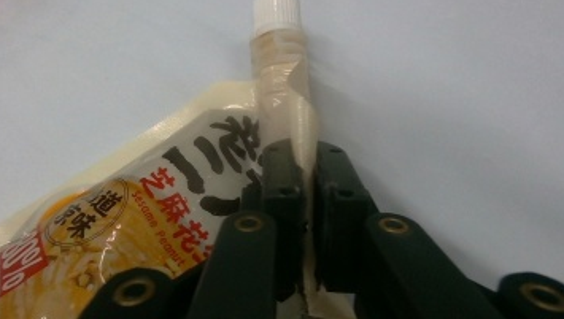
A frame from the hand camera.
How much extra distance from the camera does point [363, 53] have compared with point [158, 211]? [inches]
1.7
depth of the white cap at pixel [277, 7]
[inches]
4.1
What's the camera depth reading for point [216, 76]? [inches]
5.3
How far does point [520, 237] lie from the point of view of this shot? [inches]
4.2
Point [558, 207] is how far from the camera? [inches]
4.3
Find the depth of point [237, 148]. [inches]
4.0
